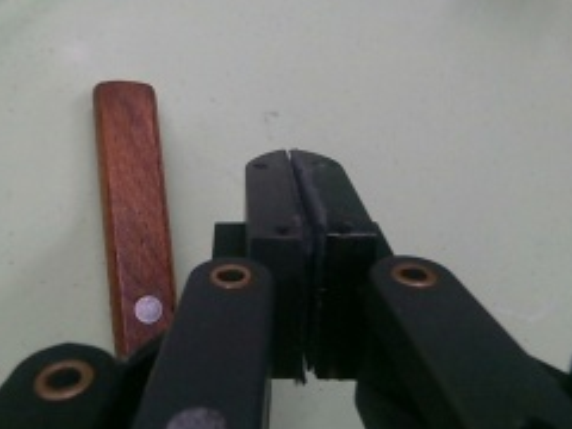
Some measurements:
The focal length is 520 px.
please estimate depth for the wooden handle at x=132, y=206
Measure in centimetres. 12.2 centimetres
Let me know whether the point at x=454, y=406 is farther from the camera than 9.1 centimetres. no
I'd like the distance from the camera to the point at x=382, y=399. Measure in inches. 3.0 inches
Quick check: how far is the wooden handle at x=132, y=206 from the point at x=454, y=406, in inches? 3.5 inches
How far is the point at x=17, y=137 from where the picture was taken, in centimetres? 12.6 centimetres
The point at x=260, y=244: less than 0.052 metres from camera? no
